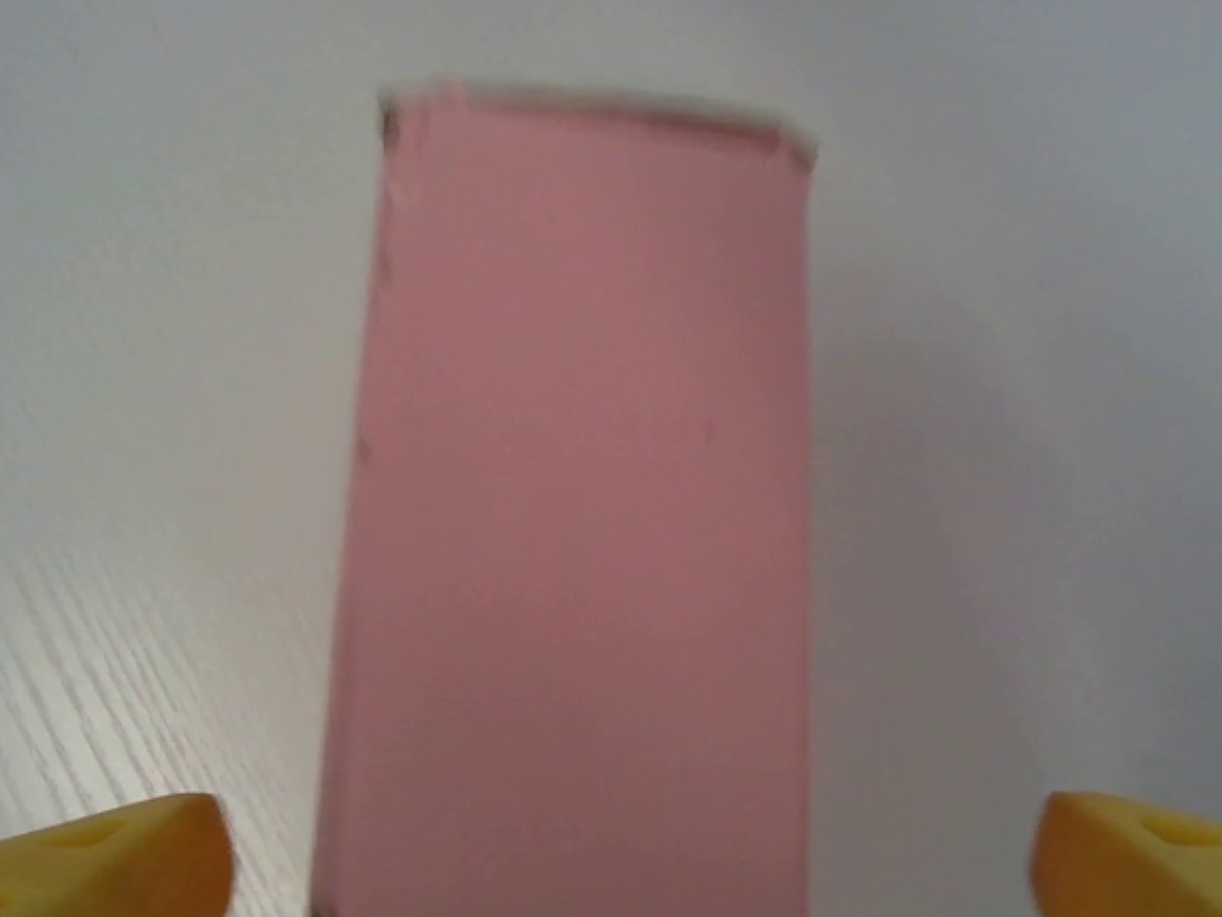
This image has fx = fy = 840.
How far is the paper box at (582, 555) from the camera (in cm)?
8.0
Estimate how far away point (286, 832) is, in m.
0.153
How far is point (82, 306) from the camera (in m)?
0.170
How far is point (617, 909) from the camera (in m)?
0.073
